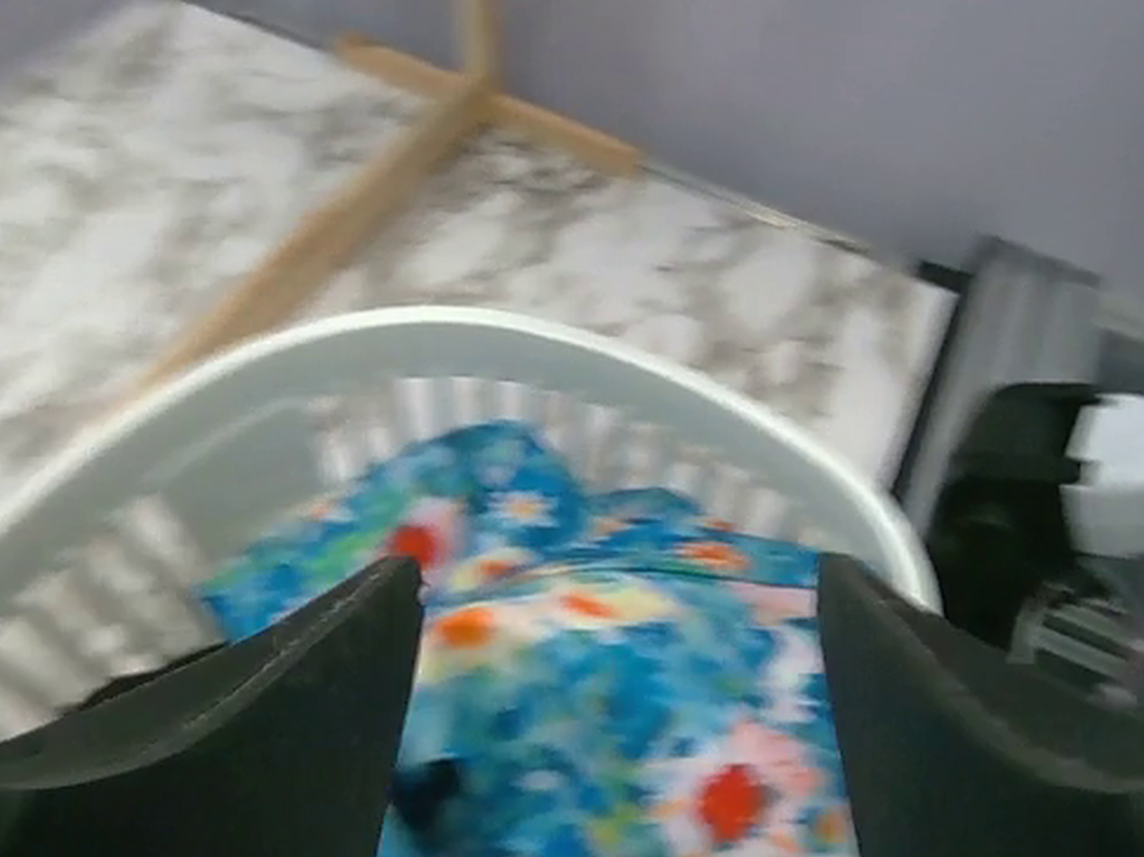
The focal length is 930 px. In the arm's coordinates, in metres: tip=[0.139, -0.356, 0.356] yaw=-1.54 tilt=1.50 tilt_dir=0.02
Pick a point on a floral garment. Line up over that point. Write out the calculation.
Floral garment: pixel (617, 695)
Spot straight below the gripper: (573, 813)
Error right in the image ≈ 0.011 m
Error up in the image ≈ 0.027 m
Image right, in the arm's axes = (cos(yaw), sin(yaw)) = (cos(-1.54), sin(-1.54)) = (0.031, -1.000)
Image up, in the arm's axes = (-sin(yaw), cos(yaw)) = (1.000, 0.031)
Move = error right × image right + error up × image up = 0.011 × (0.031, -1.000) + 0.027 × (1.000, 0.031) = (0.027, -0.010) m
Target = tip + move = (0.139, -0.356) + (0.027, -0.010) = (0.166, -0.366) m
Length of the move = √(0.027² + (-0.010)²) = 0.029 m
Lined up before the move (within 0.02 m)? 0.029 ≥ 0.02, so no
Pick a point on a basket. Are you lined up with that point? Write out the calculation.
Basket: pixel (64, 599)
Spot straight below the gripper: (573, 813)
Error right in the image ≈ -0.207 m
Error up in the image ≈ 0.098 m
Image right, in the arm's axes = (cos(yaw), sin(yaw)) = (cos(-1.54), sin(-1.54)) = (0.031, -1.000)
Image up, in the arm's axes = (-sin(yaw), cos(yaw)) = (1.000, 0.031)
Move = error right × image right + error up × image up = -0.207 × (0.031, -1.000) + 0.098 × (1.000, 0.031) = (0.092, 0.210) m
Target = tip + move = (0.139, -0.356) + (0.092, 0.210) = (0.231, -0.146) m
Length of the move = √(0.092² + 0.210²) = 0.229 m
Lined up (within 0.02 m)? 0.229 ≥ 0.02, so no
